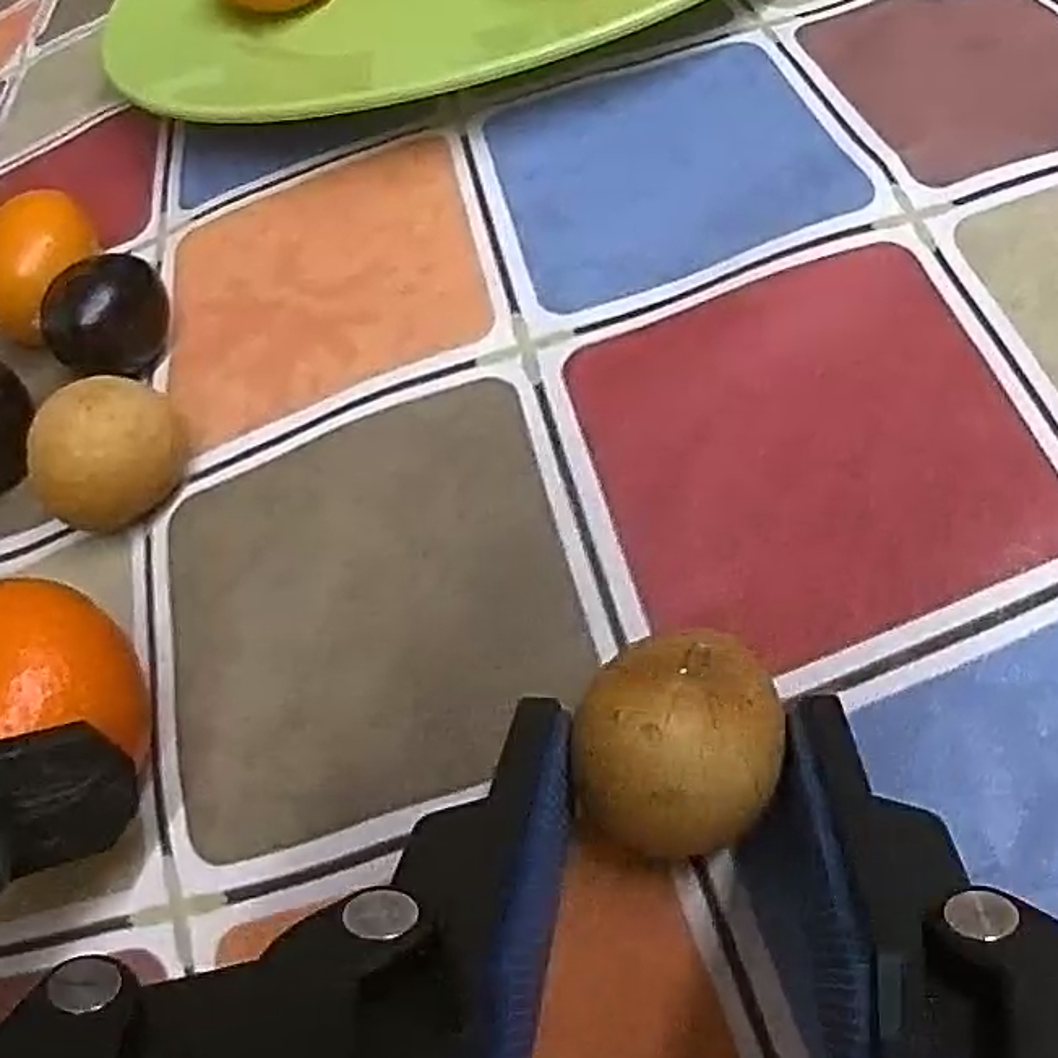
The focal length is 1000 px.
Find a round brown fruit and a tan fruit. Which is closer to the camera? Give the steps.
Round brown fruit: pixel (675, 732), depth ≈ 10.8 cm
Tan fruit: pixel (107, 440), depth ≈ 14.7 cm
Compare the depths: 10.8 < 14.7
Answer: round brown fruit
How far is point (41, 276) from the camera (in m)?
0.178
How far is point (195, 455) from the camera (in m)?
0.169
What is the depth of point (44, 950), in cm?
11.8
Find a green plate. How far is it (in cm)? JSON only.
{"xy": [440, 0], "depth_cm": 24.3}
